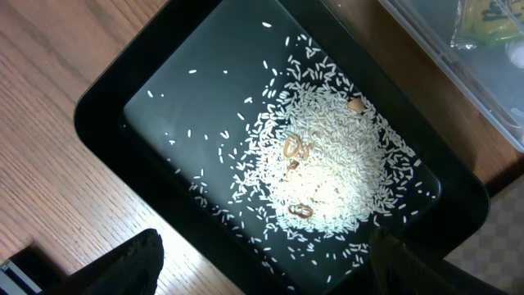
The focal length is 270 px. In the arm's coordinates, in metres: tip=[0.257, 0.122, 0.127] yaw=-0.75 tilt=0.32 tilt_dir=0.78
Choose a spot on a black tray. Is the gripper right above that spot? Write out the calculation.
Black tray: at (226, 46)
Going straight down, the gripper lands at: (260, 166)
Error right in the image: about -0.028 m
Error up in the image: about 0.098 m
Image right, in the arm's axes = (cos(yaw), sin(yaw)) = (cos(-0.75), sin(-0.75)) = (0.732, -0.682)
Image up, in the arm's axes = (-sin(yaw), cos(yaw)) = (0.682, 0.732)
Move = error right * image right + error up * image up = -0.028 * (0.732, -0.682) + 0.098 * (0.682, 0.732) = (0.046, 0.091) m
Goal = tip + move = (0.257, 0.122) + (0.046, 0.091) = (0.303, 0.213) m
Distance to move = sqrt(0.046^2 + 0.091^2) = 0.102 m
Lined up (within 0.02 m)? 0.102 >= 0.02, so no
